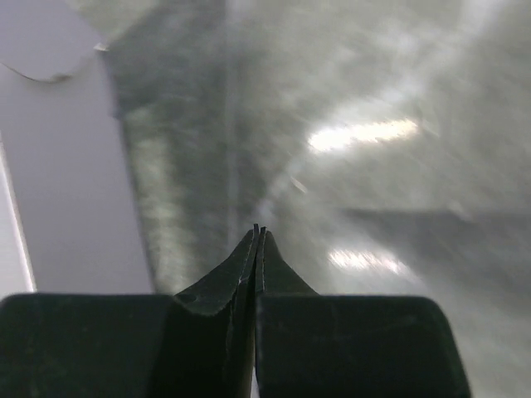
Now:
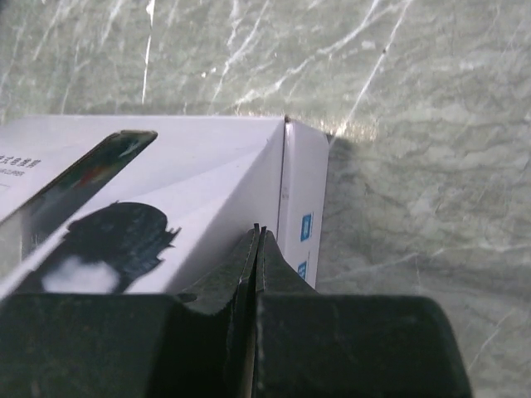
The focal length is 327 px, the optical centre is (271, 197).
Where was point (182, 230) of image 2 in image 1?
out of view
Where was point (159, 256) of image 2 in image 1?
out of view
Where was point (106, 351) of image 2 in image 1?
on the gripper
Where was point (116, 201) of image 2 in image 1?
out of view
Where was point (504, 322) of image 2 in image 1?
out of view
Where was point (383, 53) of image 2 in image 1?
hidden
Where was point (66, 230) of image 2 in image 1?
out of view
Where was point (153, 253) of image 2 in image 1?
out of view
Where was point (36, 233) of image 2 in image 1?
out of view
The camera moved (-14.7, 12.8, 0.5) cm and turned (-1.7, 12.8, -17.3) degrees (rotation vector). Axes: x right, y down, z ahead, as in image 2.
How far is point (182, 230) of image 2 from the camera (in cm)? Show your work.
In image 1: out of view, so can't triangulate
Depth by eye ≈ 12.3 cm
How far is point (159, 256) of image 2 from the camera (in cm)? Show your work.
In image 1: out of view, so can't triangulate
Depth by eye ≈ 11.5 cm
